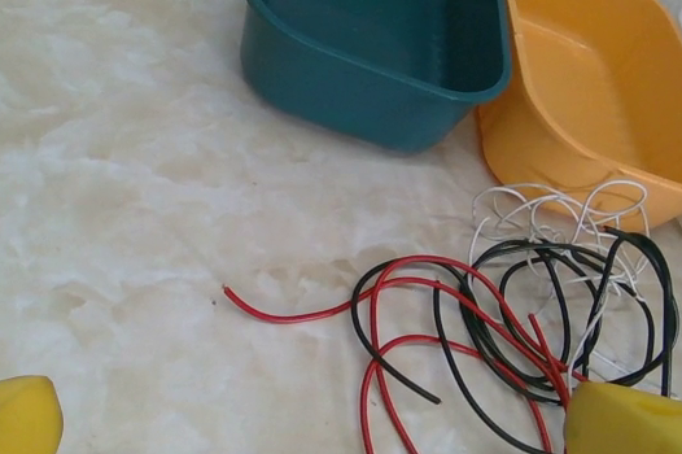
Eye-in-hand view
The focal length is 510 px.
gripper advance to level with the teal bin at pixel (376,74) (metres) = 0.20
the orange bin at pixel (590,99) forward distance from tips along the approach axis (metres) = 0.36
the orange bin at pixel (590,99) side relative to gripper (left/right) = right
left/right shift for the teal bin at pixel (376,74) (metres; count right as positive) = 0.03
